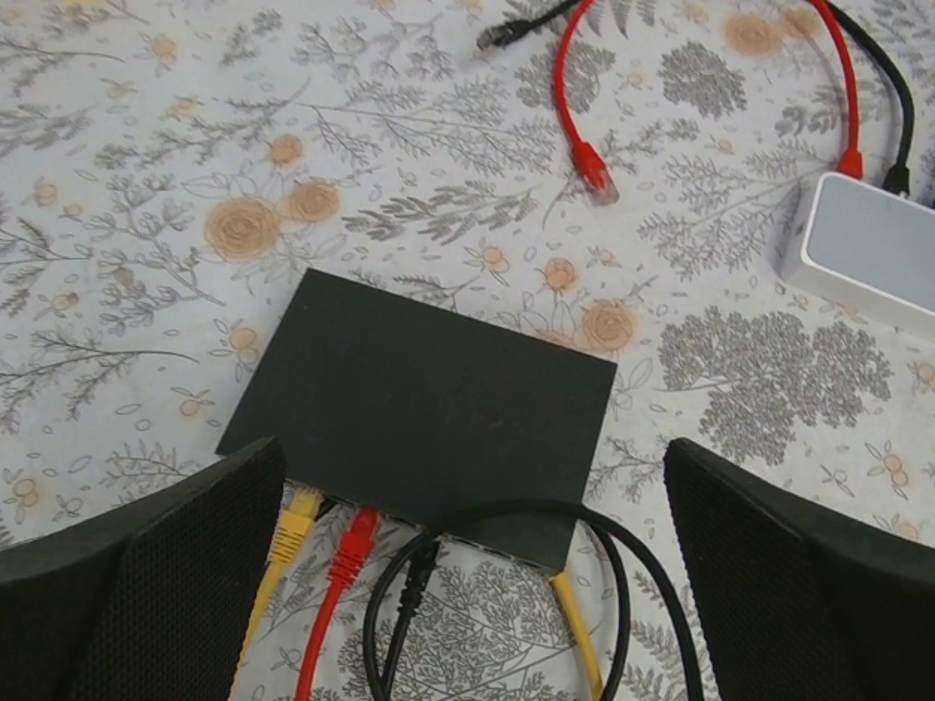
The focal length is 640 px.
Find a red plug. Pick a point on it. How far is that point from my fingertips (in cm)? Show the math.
Where the fingertips would meet: pixel (476, 445), depth: about 14.9 cm
Red plug: pixel (586, 160), depth: about 37.5 cm
Forward = object depth - fingertip depth = 37.5 - 14.9 = 22.6 cm
Right of the fingertips: about 6.1 cm
Down from the fingertips: about -13.8 cm
Distance = sqrt(forward^2 + right^2 + down^2) = sqrt(22.6^2 + 6.1^2 + (-13.8)^2) = 27.2 cm
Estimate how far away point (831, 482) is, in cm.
32.7
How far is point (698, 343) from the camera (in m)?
0.348
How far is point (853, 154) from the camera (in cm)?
39.1
